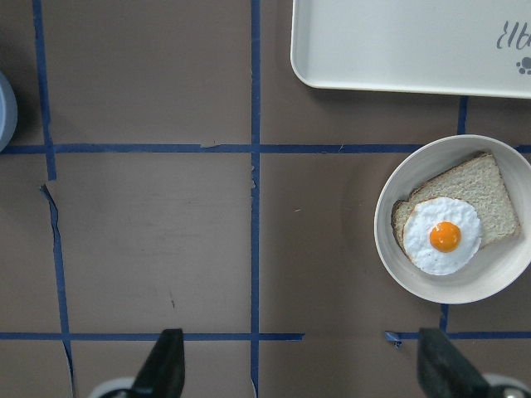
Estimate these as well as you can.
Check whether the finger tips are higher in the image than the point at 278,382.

yes

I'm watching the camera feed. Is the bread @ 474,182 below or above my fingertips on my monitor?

above

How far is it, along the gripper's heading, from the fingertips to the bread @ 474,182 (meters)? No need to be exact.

0.29

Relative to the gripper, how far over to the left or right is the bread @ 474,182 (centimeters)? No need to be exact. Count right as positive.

22

